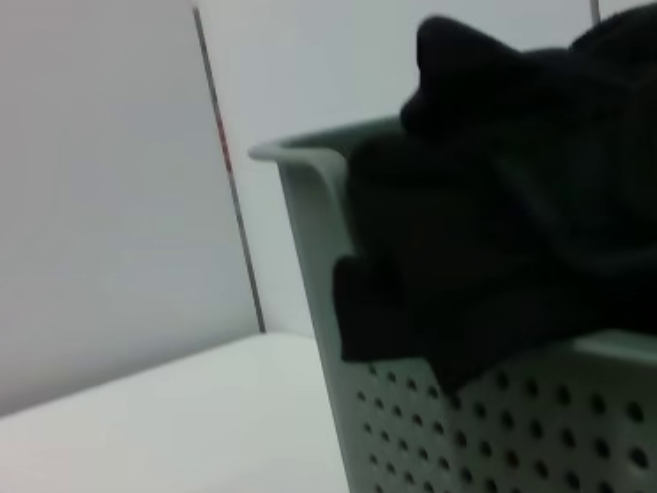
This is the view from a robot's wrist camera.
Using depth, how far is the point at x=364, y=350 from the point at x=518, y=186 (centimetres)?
about 5.4 cm
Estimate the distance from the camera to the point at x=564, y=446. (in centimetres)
about 24.3 cm
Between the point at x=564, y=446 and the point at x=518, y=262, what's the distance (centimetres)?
about 4.7 cm
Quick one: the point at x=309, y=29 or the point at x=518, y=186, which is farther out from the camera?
the point at x=309, y=29
